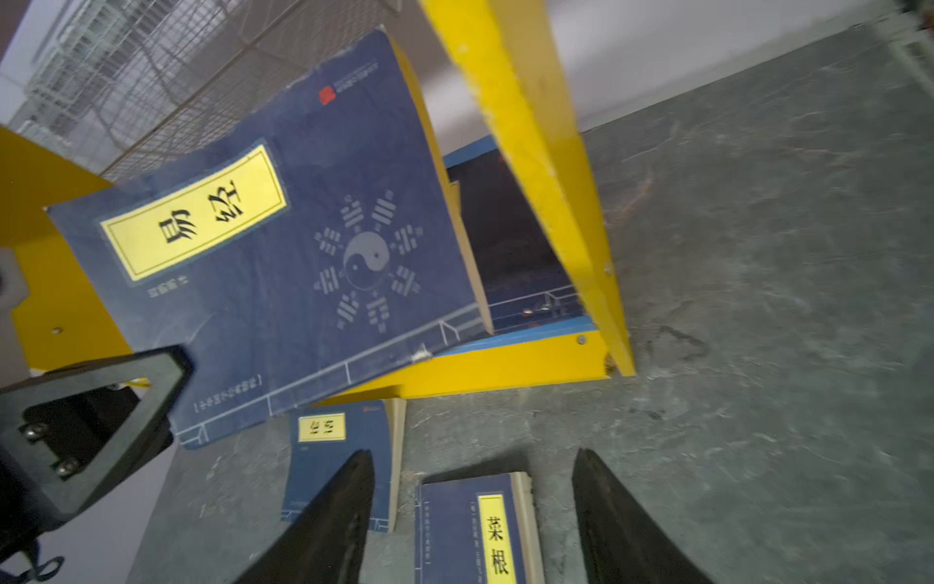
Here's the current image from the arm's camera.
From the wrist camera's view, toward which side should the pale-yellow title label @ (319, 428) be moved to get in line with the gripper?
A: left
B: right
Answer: B
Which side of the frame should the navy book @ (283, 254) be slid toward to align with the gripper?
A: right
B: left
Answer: A
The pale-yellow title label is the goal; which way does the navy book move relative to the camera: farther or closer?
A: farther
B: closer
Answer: A
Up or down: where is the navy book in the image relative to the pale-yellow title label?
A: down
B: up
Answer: B
